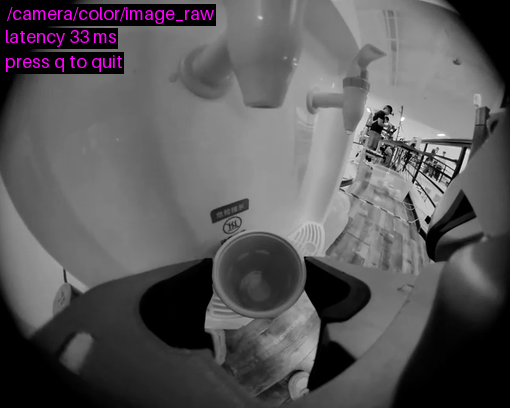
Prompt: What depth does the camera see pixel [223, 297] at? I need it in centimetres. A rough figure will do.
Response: About 6 centimeters

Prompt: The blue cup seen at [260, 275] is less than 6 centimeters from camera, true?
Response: No

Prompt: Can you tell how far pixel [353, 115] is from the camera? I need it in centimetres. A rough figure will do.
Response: About 8 centimeters

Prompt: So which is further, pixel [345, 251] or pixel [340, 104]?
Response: Pixel [345, 251]

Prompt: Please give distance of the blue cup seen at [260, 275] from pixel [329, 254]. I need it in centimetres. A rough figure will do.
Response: About 77 centimeters

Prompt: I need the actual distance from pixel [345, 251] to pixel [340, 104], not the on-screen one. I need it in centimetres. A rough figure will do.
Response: About 88 centimeters

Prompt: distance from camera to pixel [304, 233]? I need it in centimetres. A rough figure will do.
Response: About 21 centimeters

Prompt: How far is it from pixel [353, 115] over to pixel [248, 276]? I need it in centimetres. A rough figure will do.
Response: About 17 centimeters

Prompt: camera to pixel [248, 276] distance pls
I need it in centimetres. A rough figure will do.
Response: About 9 centimeters

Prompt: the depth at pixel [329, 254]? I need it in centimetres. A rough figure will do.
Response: About 66 centimeters

